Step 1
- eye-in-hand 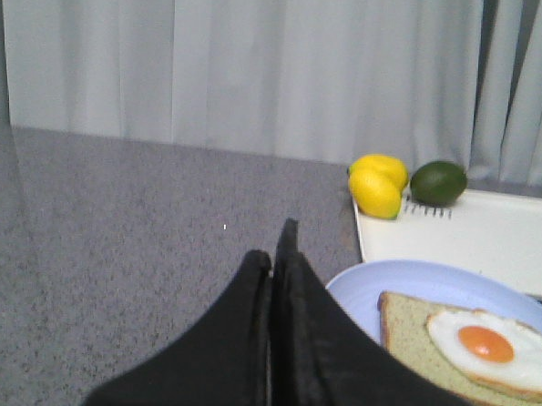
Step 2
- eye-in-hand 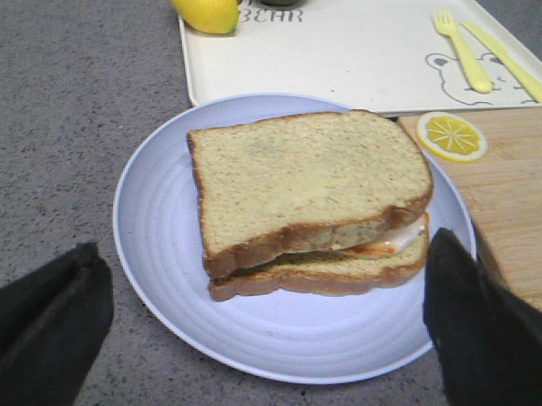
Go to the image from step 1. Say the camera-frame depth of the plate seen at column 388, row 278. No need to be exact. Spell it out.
Forty-five centimetres
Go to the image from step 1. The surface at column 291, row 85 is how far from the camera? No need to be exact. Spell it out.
Seventy-four centimetres
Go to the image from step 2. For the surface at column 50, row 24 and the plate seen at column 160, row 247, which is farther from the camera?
The surface at column 50, row 24
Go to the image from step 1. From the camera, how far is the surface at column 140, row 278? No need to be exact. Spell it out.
Forty-five centimetres
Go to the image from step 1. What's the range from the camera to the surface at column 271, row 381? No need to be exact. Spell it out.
Ten centimetres
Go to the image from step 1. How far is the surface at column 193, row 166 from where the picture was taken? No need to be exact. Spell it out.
Seventy-two centimetres
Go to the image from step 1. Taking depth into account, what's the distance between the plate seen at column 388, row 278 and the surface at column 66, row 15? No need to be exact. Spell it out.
Sixty-three centimetres
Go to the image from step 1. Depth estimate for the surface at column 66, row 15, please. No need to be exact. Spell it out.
Seventy-one centimetres
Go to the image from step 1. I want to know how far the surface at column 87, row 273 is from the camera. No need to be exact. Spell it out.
Forty-five centimetres
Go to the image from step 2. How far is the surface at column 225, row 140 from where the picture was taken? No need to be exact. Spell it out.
Twenty-nine centimetres
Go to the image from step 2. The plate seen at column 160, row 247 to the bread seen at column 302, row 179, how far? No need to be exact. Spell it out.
Ten centimetres
